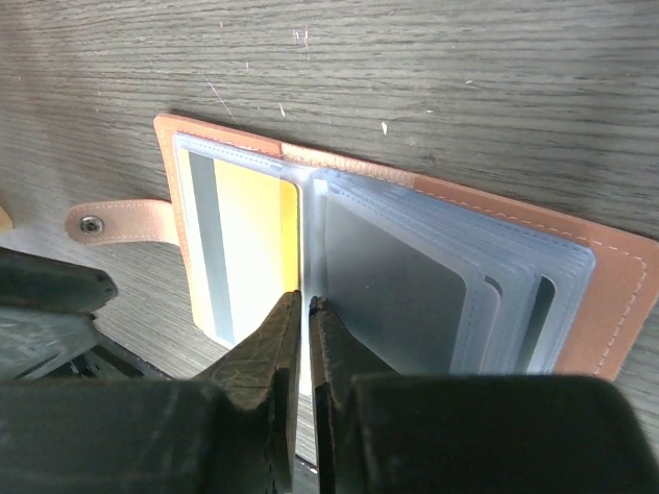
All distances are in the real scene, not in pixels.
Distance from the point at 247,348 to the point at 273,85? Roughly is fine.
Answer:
About 8 centimeters.
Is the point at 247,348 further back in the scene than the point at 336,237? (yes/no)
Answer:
No.
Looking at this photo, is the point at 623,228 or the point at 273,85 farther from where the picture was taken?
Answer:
The point at 273,85.
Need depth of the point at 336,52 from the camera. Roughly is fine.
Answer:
About 12 centimeters.
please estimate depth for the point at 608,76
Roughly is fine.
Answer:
About 9 centimeters.
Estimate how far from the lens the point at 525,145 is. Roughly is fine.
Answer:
About 10 centimeters.
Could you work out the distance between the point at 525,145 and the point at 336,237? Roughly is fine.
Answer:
About 6 centimeters.
